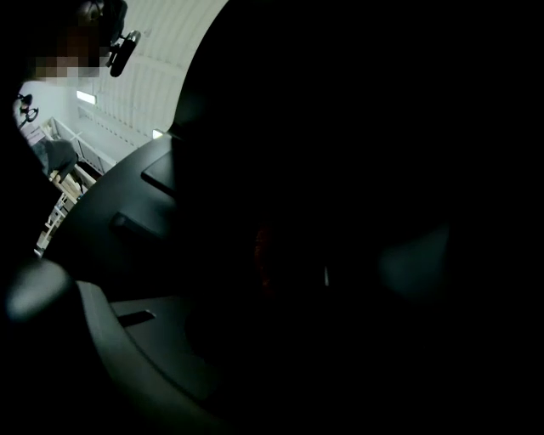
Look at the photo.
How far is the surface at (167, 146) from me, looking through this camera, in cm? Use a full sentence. In this image, the depth of the surface at (167, 146) is roughly 14.0 centimetres.
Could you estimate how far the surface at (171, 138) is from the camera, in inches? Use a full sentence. The range from the camera to the surface at (171, 138) is 5.7 inches.
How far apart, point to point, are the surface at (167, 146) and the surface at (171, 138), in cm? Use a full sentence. The actual distance between the surface at (167, 146) and the surface at (171, 138) is close to 1.6 centimetres.
